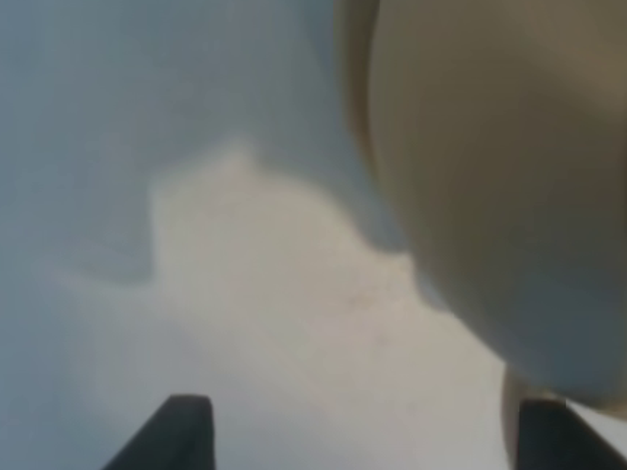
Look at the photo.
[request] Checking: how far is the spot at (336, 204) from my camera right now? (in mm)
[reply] 177mm
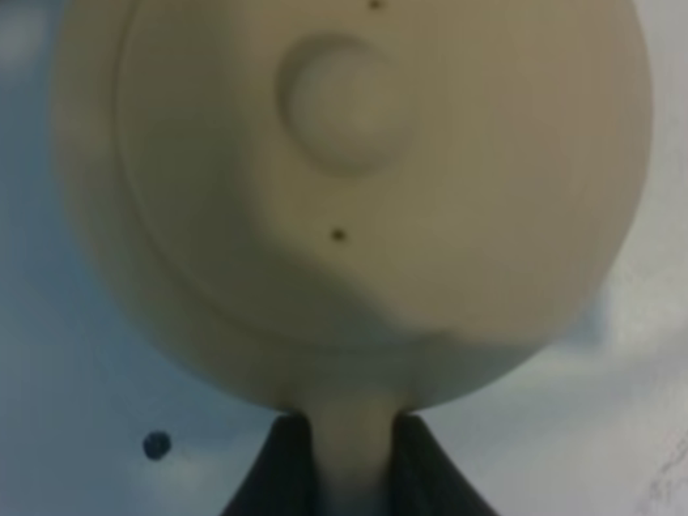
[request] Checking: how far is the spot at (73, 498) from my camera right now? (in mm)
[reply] 190mm
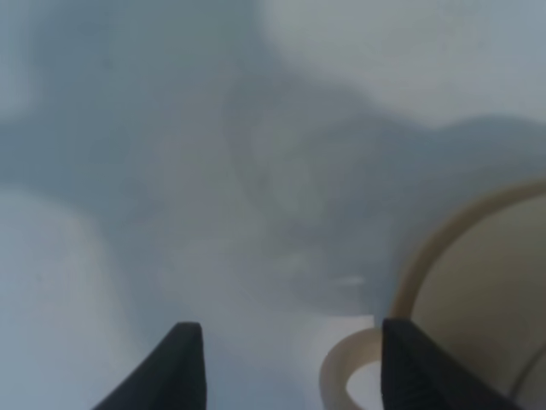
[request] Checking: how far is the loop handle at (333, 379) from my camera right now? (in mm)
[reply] 208mm
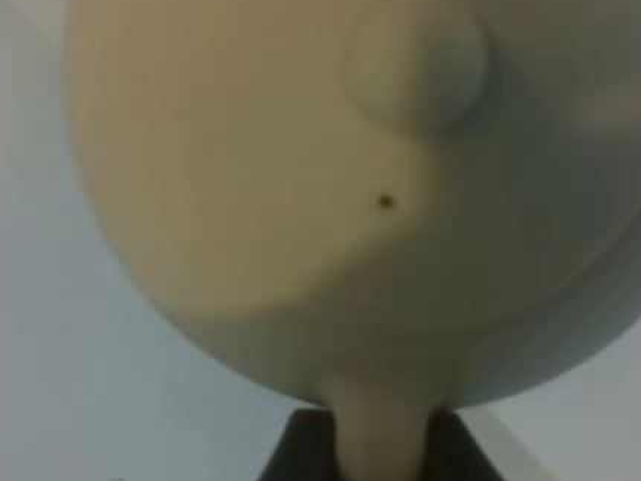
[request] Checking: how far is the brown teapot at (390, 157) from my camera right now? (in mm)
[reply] 96mm
